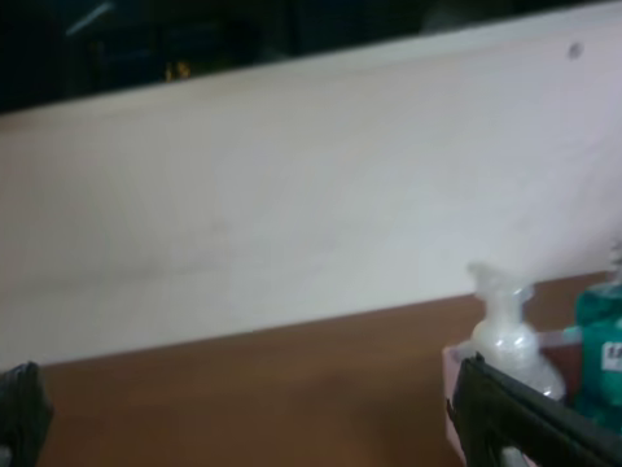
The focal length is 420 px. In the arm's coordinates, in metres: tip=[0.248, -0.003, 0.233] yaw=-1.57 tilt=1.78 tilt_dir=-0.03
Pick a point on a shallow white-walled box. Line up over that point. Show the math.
Shallow white-walled box: at (559, 341)
Going straight down, the gripper lands: below the image
Gap right in the image ≈ 0.241 m
Gap up in the image ≈ 0.243 m
Image right, in the arm's axes = (cos(yaw), sin(yaw)) = (cos(-1.57), sin(-1.57)) = (0.001, -1.000)
Image up, in the arm's axes = (-sin(yaw), cos(yaw)) = (1.000, 0.001)
Move = gap right × image right + gap up × image up = 0.241 × (0.001, -1.000) + 0.243 × (1.000, 0.001) = (0.243, -0.241) m
Goal = tip + move = (0.248, -0.003) + (0.243, -0.241) = (0.491, -0.244) m
Distance to move = √(0.243² + (-0.241)²) = 0.342 m
Already lined up (within 0.02 m)? 0.342 ≥ 0.02, so no
